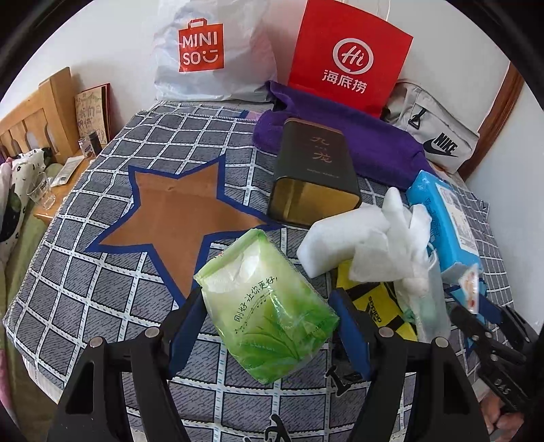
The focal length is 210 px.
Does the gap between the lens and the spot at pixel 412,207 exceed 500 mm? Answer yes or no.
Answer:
No.
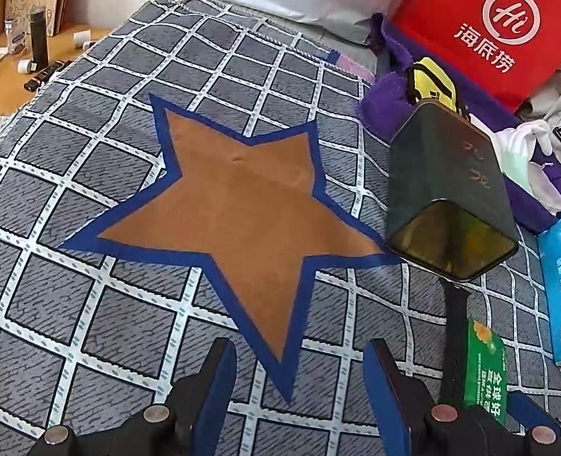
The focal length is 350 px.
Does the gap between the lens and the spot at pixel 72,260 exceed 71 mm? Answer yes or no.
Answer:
Yes.
